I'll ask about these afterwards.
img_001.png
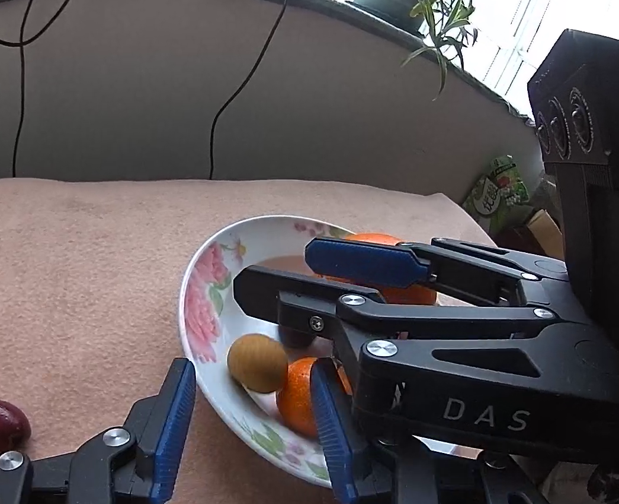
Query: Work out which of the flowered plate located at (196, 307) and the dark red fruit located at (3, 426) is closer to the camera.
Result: The dark red fruit.
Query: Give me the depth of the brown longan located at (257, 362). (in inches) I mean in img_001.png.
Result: 5.7 inches.
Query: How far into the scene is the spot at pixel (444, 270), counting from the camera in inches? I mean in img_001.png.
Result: 6.2 inches.
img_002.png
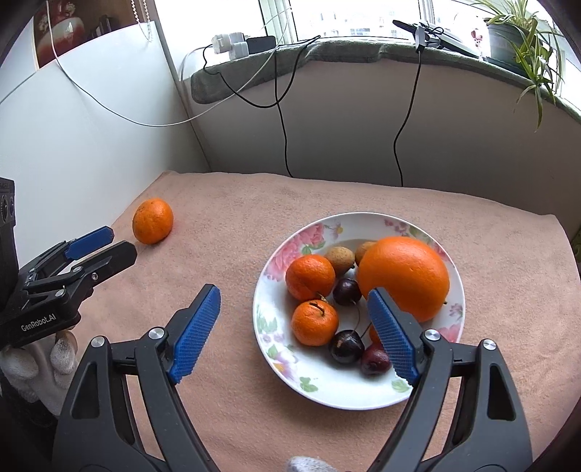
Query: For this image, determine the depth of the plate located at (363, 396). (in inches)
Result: 4.5 inches.
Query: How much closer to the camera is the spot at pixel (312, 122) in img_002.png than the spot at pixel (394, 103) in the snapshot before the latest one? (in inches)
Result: 5.7 inches.
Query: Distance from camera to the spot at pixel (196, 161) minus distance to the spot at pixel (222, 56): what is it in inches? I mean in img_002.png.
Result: 5.4 inches.
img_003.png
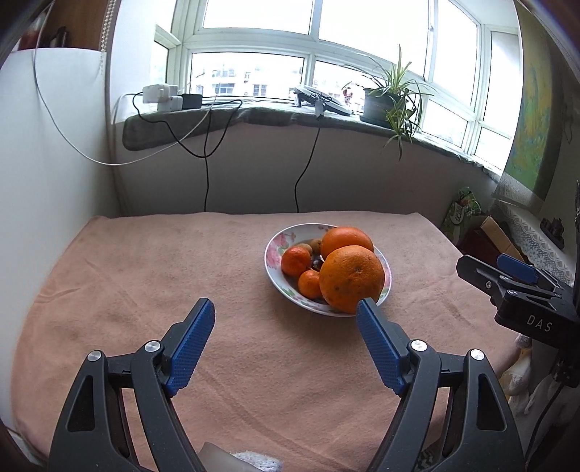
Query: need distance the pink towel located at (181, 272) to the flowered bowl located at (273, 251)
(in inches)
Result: 5.3 inches.
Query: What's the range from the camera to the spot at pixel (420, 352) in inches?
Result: 2.5 inches.
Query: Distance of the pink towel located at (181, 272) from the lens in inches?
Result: 11.3 inches.
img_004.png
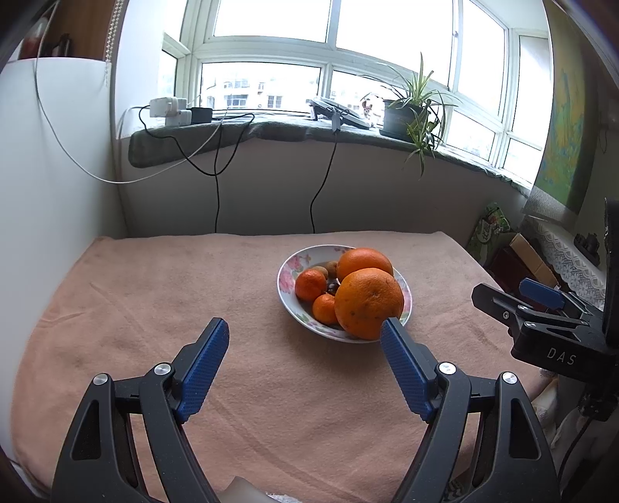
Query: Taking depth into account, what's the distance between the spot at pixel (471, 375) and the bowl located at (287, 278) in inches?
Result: 10.9 inches.
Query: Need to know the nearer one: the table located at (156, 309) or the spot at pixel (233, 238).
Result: The table located at (156, 309).
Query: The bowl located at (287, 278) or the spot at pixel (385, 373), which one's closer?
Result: The spot at pixel (385, 373).
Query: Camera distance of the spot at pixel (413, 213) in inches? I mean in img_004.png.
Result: 26.1 inches.
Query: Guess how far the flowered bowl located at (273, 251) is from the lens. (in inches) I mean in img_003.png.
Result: 12.0 inches.
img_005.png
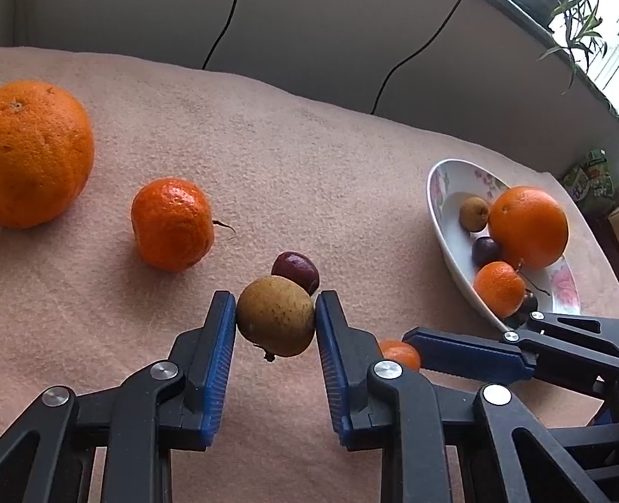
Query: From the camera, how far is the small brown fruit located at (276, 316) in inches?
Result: 4.6 inches.
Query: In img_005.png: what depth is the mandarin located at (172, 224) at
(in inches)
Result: 5.4 inches.
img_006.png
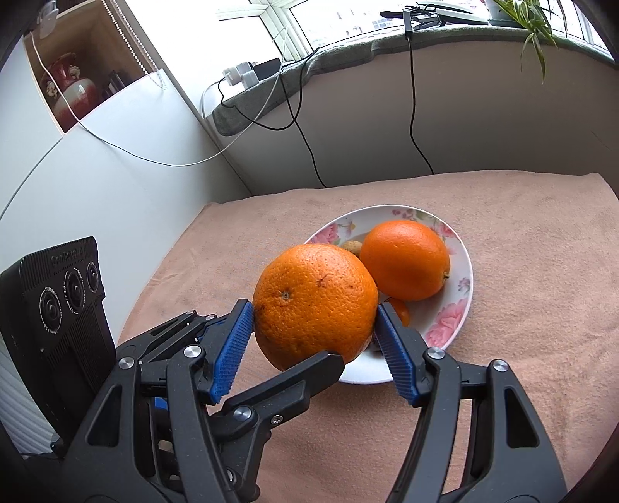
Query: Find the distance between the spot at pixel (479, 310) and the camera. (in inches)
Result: 6.2 inches.
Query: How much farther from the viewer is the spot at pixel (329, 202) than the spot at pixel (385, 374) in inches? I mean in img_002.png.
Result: 6.2 inches.
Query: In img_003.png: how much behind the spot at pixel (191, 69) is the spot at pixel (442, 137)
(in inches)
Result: 19.9 inches.
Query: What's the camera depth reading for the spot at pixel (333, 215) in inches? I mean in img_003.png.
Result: 18.2 inches.
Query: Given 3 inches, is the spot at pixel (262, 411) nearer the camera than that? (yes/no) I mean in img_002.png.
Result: No.
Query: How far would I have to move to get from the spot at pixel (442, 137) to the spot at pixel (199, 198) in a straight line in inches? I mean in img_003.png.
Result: 75.0 inches.
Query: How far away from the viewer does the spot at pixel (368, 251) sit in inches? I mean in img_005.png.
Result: 8.7 inches.
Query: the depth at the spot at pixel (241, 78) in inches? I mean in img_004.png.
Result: 37.6 inches.
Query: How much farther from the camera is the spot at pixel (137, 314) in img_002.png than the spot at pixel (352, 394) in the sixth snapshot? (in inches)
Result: 2.2 inches.
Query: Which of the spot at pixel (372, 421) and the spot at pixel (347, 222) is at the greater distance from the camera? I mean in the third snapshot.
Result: The spot at pixel (347, 222).
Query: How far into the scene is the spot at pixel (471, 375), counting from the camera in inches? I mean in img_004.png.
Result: 8.5 inches.
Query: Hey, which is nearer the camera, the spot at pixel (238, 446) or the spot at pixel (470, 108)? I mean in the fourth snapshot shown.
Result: The spot at pixel (238, 446).
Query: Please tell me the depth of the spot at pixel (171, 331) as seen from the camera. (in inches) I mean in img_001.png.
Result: 7.1 inches.
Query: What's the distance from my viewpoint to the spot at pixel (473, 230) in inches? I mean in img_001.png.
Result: 18.3 inches.
